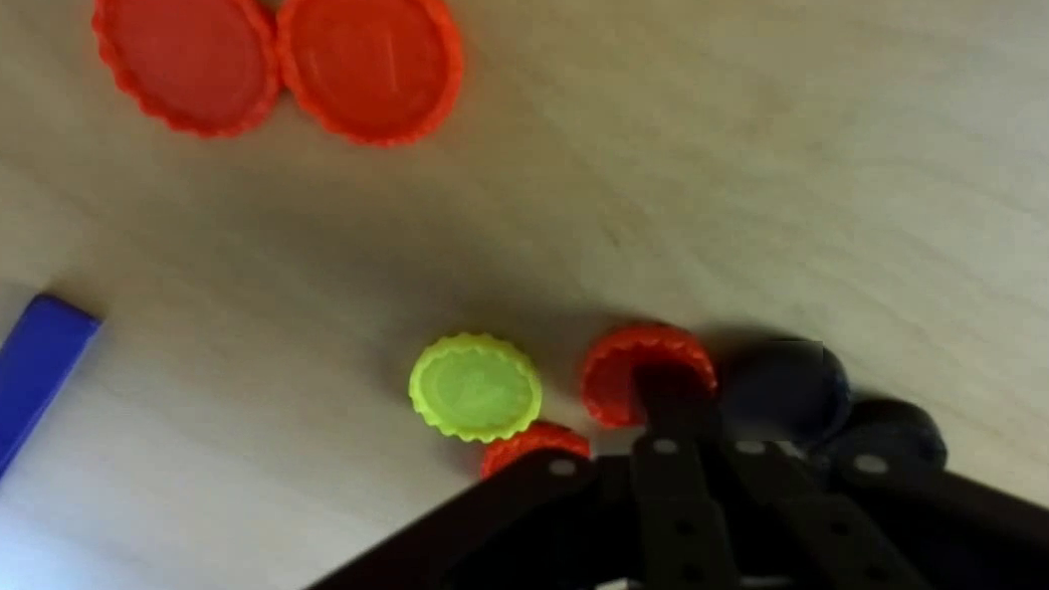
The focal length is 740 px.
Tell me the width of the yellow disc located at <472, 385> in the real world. About 32 mm
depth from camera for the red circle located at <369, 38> About 125 mm
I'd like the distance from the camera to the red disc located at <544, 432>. About 186 mm
